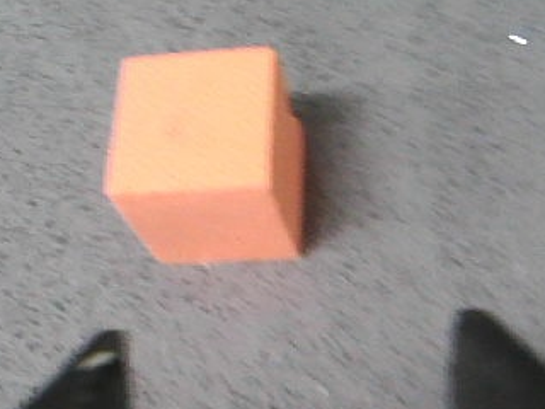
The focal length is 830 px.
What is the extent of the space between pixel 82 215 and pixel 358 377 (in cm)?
13.5

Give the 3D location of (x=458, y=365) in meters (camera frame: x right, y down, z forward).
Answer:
(0.024, 0.021, 0.110)

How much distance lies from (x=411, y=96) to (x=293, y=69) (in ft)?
0.179

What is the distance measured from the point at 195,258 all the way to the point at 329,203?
0.057 metres

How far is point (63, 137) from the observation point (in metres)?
0.375

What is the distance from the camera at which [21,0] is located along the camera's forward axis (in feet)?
1.381

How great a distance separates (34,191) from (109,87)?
0.192ft

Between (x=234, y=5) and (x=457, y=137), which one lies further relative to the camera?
(x=234, y=5)

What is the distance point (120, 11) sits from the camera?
405mm

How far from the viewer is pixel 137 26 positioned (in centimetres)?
39.8

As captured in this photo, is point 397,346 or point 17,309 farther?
point 17,309

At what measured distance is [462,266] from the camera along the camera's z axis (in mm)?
309

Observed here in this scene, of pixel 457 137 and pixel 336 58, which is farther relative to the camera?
pixel 336 58

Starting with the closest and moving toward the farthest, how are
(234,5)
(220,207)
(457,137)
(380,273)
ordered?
(220,207), (380,273), (457,137), (234,5)

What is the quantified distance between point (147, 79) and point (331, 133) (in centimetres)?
8.5

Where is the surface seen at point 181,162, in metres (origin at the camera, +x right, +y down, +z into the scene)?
(-0.031, -0.014, 0.282)

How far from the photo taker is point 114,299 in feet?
1.088

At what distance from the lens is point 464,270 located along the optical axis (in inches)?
12.15

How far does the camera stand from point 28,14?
1.363ft

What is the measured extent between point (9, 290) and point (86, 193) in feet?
0.163

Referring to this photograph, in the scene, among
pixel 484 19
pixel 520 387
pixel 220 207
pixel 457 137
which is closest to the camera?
pixel 520 387

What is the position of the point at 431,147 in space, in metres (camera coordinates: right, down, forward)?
(0.065, -0.023, 0.335)

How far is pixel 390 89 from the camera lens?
13.87 inches
